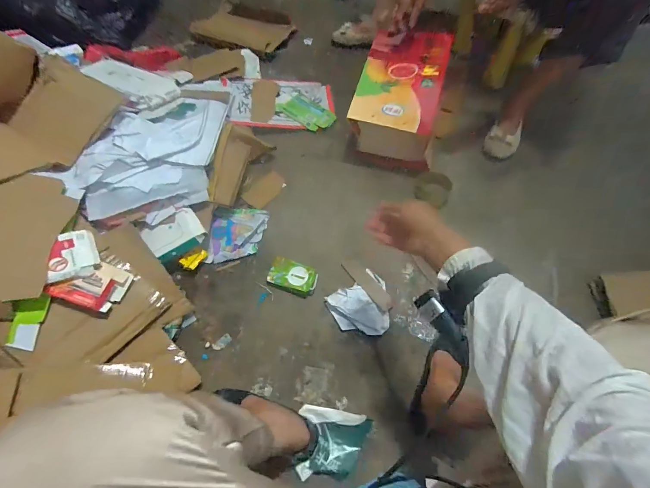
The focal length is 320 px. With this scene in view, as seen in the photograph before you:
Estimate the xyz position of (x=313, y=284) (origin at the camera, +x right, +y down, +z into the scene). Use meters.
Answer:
(-0.029, 0.098, 0.778)

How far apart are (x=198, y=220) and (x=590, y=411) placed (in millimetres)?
776

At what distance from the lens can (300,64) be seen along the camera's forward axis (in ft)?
3.913

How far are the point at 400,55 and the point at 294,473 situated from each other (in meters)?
1.142

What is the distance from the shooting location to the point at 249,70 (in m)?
1.072

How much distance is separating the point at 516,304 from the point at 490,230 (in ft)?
2.365

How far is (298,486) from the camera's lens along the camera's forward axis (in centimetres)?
61.3

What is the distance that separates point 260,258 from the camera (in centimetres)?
81.2

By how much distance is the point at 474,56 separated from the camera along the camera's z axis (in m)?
0.976

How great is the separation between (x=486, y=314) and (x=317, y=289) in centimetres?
47.7

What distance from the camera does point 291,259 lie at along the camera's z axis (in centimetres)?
79.7

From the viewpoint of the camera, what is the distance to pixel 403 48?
3.324 ft

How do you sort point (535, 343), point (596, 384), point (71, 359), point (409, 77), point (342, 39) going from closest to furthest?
point (596, 384), point (535, 343), point (71, 359), point (409, 77), point (342, 39)

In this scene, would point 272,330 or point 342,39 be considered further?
point 342,39

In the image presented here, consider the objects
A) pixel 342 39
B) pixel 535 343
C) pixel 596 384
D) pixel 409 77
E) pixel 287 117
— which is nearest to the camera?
pixel 596 384

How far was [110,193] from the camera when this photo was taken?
2.373ft

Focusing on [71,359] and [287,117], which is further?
[287,117]

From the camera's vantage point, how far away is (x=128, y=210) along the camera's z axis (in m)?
0.737

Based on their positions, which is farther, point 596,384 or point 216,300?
point 216,300

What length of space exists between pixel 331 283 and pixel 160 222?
43.2 cm

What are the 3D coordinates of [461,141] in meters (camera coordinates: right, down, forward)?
(0.444, -0.333, 1.052)

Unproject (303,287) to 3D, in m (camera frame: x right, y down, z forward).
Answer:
(-0.052, 0.103, 0.773)

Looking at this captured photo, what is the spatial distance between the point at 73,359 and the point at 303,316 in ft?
1.466
